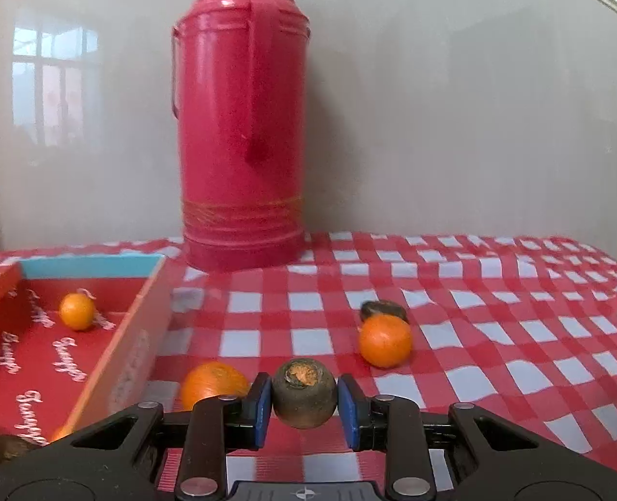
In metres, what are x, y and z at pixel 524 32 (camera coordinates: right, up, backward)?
(0.358, 0.382, -0.448)

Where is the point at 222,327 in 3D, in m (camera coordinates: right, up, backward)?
(-0.073, -0.064, -0.293)

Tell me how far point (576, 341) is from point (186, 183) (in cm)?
43.5

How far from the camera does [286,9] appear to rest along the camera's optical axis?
309 millimetres

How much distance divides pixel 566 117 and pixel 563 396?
0.537m

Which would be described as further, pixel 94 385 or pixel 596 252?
pixel 596 252

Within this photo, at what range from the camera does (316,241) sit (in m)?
0.487

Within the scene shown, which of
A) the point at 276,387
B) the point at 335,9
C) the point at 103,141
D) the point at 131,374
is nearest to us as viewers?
the point at 276,387

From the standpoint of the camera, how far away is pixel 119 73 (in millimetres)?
434

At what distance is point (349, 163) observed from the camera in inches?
20.19

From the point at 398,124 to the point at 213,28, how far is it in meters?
0.300

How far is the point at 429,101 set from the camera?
1.601 feet

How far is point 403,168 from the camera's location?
52.0 centimetres

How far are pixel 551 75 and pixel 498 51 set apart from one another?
0.119 meters

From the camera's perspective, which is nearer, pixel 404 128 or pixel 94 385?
pixel 94 385

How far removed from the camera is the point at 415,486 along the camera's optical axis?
56 millimetres

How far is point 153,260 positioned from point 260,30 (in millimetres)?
217

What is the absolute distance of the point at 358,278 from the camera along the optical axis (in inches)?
14.95

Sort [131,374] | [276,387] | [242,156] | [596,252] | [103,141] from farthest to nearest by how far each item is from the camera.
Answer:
[596,252] > [103,141] > [242,156] > [131,374] > [276,387]

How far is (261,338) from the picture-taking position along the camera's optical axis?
281 millimetres

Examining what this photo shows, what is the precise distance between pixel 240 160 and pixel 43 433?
0.290 meters

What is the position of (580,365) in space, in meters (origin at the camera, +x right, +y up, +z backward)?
(0.242, -0.092, -0.240)

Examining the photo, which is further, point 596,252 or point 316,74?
point 596,252
